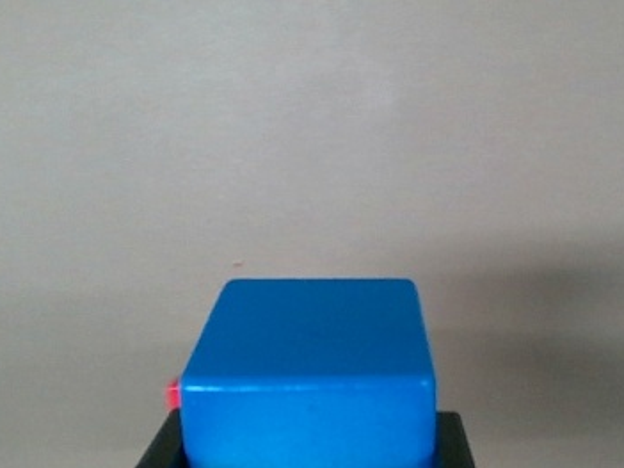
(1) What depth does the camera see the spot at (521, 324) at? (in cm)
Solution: 35.2
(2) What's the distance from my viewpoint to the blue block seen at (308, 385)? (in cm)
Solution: 13.2
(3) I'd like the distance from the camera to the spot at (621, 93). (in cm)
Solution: 32.9
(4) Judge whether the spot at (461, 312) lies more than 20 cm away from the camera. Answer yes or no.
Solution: yes
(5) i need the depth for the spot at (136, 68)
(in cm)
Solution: 37.5
